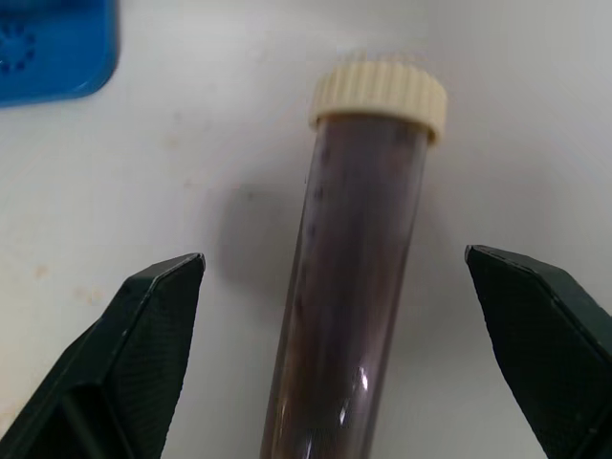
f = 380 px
> Quick one: depth of the brown tube at <360, 258>?
0.091m.
> Is it the case that the spot at <509, 359> lies farther from the camera than the spot at <138, 18>? Yes or no?
No.
> what is distance of the spot at <58, 285> to the camera
0.130m.
